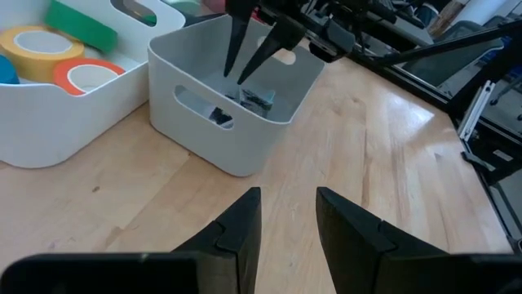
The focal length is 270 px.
Calculate the tool-frame translation, excluding approach, that aligns the gripper with the yellow tape. Measure in inches. Left by 8.5 inches, then up by 2.4 inches
If the hand keeps moving straight where it points, how far until the fingertips are level with the yellow tape? Measure in inches. 6.1 inches
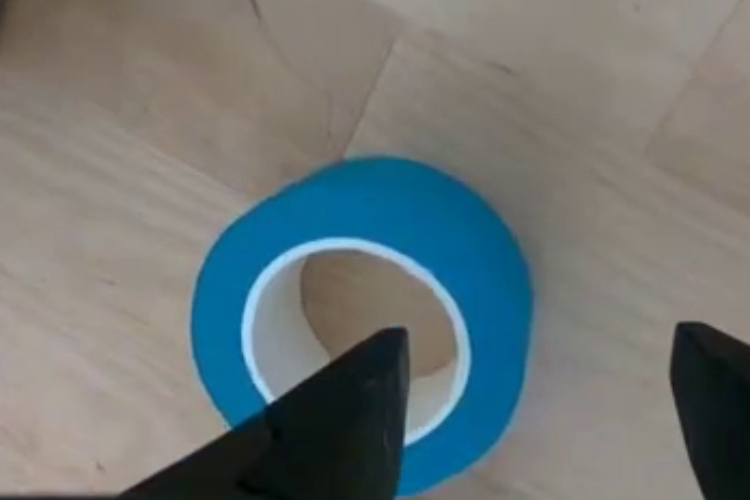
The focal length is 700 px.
Calculate the tool-frame translation, excluding approach, that aligns the gripper with the blue tape roll. Measure in inches. Left by 1.1 inches, then up by 0.7 inches
If the hand keeps moving straight where it points, how far until the fingertips are level with the blue tape roll? Measure in inches. 0.9 inches
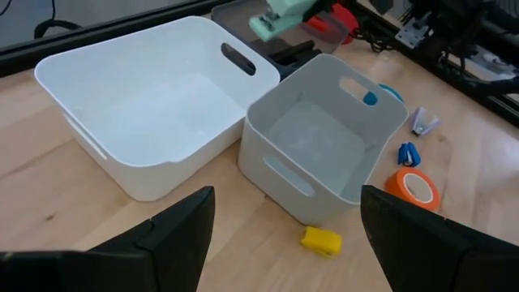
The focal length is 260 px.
Calculate the tool-frame translation, excluding approach, that aligns the gripper with the small yellow block. Measure in inches. Right by 1.9 inches, then down by 4.7 inches
If the hand keeps moving straight where it points, how far until the fingertips are level with the small yellow block? Measure in inches. 4.6 inches
